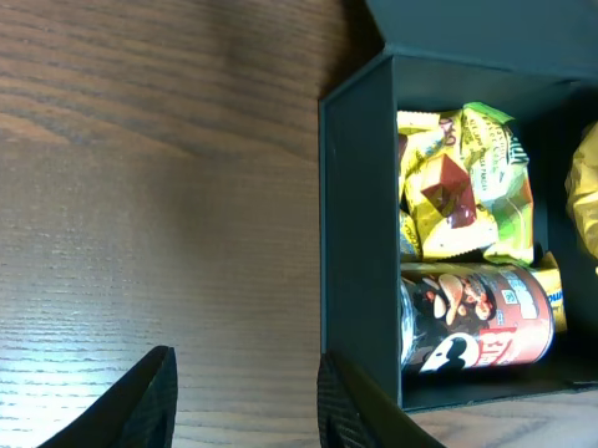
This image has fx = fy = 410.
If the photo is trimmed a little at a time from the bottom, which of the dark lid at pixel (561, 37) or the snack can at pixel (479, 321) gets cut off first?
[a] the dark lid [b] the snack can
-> b
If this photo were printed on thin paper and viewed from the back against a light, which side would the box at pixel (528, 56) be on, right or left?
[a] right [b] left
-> b
